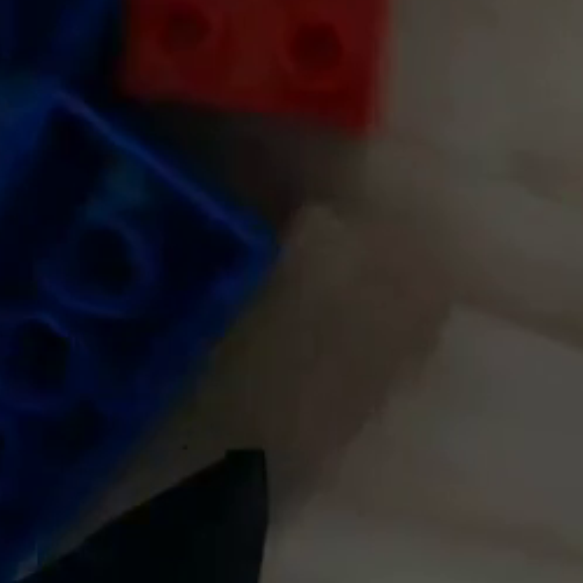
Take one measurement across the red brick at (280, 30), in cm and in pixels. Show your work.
True span ≈ 3.1 cm
Edges: (125, 30), (387, 30)
Apparent span = 387 − 125 = 262 px
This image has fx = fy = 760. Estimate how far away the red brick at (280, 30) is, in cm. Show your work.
Distance = focal length × true span ÷ apparent span = 760 × 3.1 ÷ 262 = 9.0 cm
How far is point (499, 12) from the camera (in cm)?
10.9
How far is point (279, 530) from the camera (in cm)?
12.6
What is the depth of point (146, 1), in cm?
8.9
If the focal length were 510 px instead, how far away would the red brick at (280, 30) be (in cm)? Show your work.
Distance = focal length × true span ÷ apparent span = 510 × 3.1 ÷ 262 = 6.0 cm
